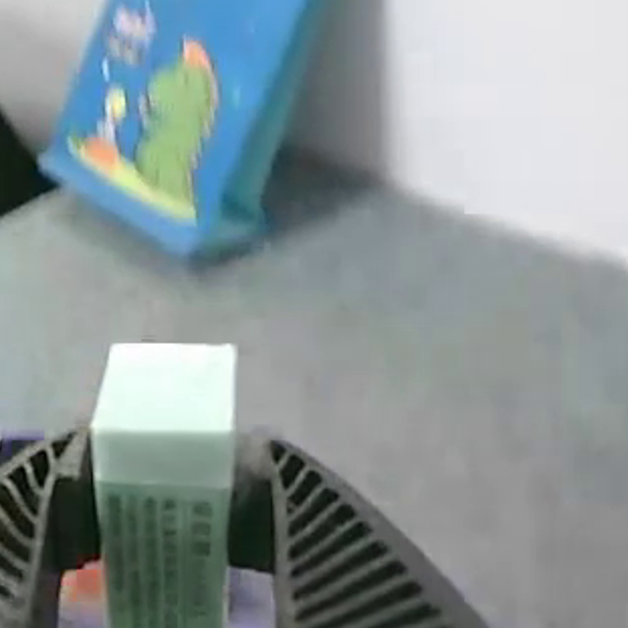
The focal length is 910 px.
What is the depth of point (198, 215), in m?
0.604
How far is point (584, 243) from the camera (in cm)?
55.8
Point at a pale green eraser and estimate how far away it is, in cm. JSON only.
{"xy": [162, 419], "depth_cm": 11.4}
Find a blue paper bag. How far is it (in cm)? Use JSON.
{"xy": [176, 112], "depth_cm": 63.6}
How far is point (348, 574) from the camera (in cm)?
9.8
